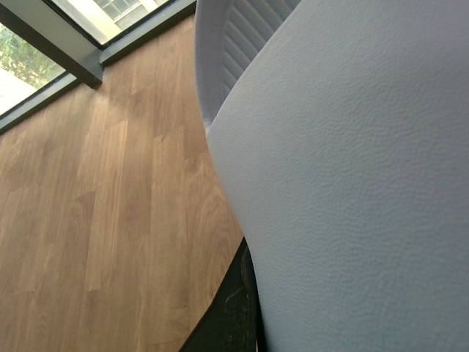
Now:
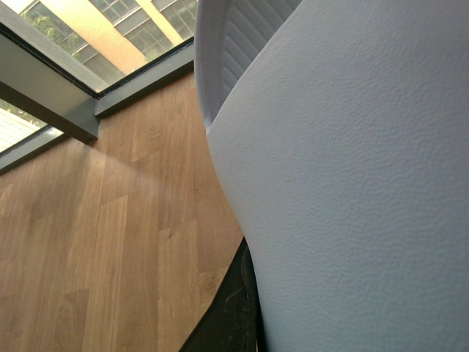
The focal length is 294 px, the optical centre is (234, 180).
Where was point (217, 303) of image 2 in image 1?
on the gripper
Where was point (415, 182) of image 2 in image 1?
moved
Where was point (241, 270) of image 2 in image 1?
on the gripper
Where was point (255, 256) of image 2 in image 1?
on the gripper
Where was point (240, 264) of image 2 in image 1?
on the gripper
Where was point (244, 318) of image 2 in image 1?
on the gripper
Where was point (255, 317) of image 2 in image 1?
on the gripper
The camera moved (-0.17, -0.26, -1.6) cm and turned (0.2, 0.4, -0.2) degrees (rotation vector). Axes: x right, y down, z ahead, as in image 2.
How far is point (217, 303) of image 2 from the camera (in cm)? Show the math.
Same point in image 1: it moves with the camera, so can't triangulate
Estimated depth ≈ 6.7 cm
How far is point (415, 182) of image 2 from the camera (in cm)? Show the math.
Same point in image 1: it moved, so can't triangulate
Estimated depth ≈ 5.5 cm
